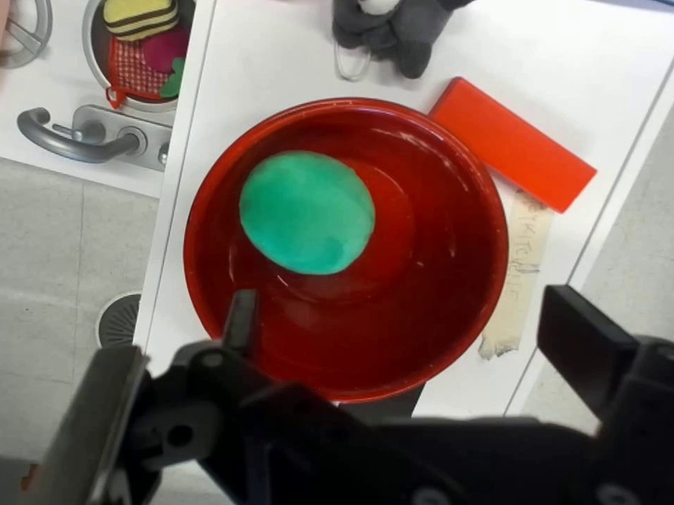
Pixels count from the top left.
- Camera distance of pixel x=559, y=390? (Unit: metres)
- 1.341 metres
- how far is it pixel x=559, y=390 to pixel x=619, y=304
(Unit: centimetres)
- 26.2 centimetres
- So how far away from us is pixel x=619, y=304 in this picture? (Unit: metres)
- 1.272 metres
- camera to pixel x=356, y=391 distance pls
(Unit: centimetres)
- 27.5 centimetres
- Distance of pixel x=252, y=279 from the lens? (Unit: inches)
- 11.4 inches
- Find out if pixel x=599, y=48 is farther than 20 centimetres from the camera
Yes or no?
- yes
